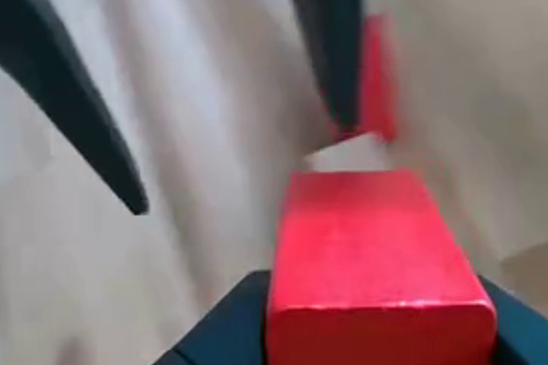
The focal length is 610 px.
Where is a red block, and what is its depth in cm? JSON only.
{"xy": [384, 322], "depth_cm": 7.7}
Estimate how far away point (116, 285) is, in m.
0.29
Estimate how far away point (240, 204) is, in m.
0.29
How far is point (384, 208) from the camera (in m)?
0.11
